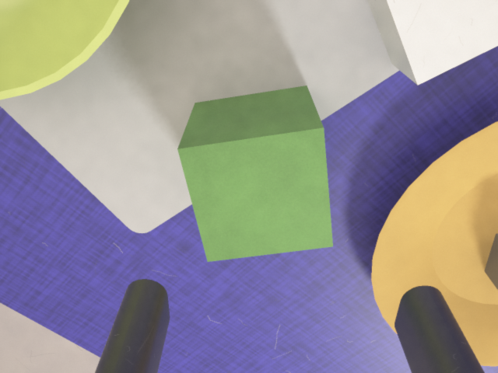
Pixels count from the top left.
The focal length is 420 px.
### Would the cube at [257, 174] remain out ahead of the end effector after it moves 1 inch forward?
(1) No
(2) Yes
2

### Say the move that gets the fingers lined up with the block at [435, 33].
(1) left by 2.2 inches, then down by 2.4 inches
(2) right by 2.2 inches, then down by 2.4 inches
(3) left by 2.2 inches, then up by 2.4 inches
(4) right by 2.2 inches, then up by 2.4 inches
4

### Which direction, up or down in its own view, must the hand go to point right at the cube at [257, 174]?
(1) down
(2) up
2

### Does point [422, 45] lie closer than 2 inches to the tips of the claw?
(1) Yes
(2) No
2

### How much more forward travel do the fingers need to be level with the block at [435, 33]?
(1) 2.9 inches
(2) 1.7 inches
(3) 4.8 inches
1

